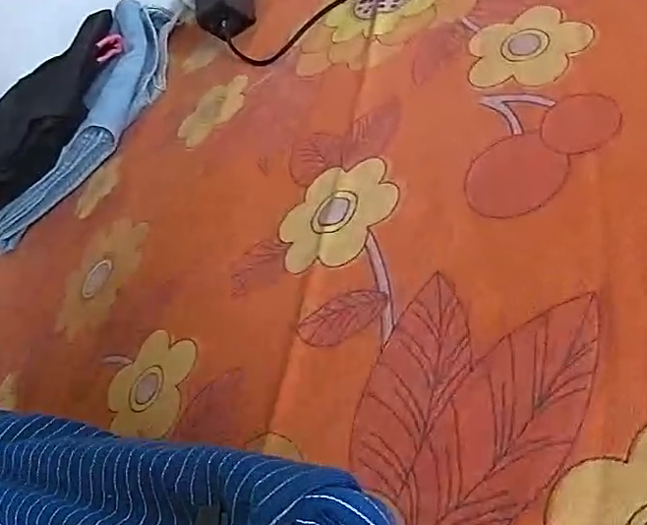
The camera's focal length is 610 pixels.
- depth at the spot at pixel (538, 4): 30.1 centimetres
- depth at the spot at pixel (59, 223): 53.9 centimetres
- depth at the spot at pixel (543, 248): 21.4 centimetres
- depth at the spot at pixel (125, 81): 55.4 centimetres
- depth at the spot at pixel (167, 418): 27.6 centimetres
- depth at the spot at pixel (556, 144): 23.9 centimetres
